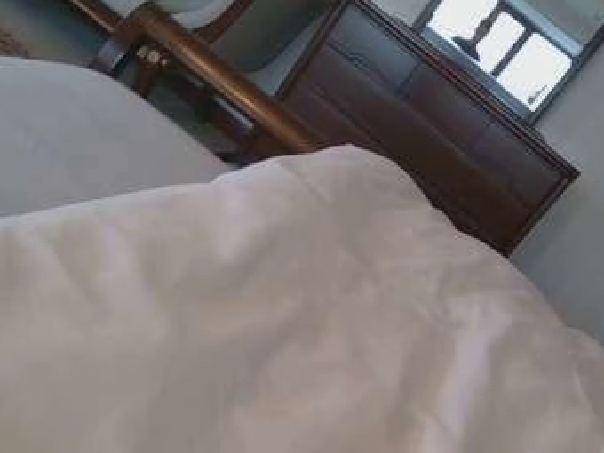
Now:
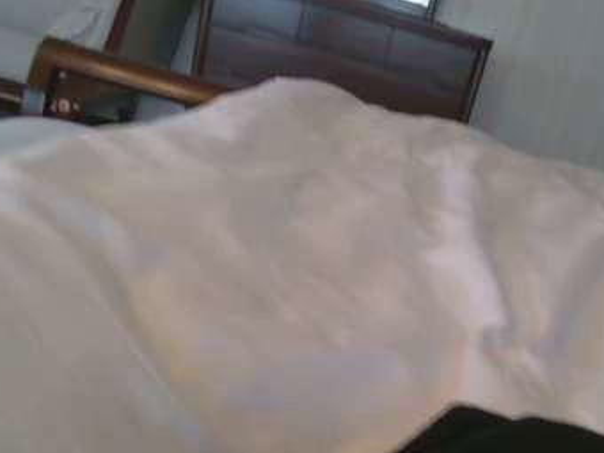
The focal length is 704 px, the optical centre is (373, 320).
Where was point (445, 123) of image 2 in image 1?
[492, 258]
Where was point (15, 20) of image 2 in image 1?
out of view
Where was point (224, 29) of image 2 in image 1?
[335, 51]
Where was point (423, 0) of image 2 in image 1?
[532, 104]
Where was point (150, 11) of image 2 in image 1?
[273, 6]
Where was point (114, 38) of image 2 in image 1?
[225, 19]
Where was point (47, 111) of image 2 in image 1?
[116, 70]
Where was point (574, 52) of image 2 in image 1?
out of view
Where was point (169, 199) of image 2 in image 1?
[71, 383]
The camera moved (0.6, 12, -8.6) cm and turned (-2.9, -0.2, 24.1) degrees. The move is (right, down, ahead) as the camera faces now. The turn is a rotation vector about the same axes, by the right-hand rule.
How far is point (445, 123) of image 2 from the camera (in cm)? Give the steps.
Match in image 1: (492, 258)
Lens distortion: small
Without the rotation = (492, 258) rotated by (2.9, 0.2, -24.1) degrees = (452, 179)
Parallax in y = 179 − 123 = 56 px
Pixels from centre = 179 − 320 = -141 px
Depth = (focal length × move down − pixels from centre × move ahead) ÷ parallax = (704 × 12 − (-141) × (-8.6)) ÷ 56 = (8448 − 1212.6) ÷ 56 = 7235.4 ÷ 56 = 129.2 cm
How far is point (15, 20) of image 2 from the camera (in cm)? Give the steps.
Match in image 1: out of view, so can't triangulate
Estimated depth ≈ 303.0 cm
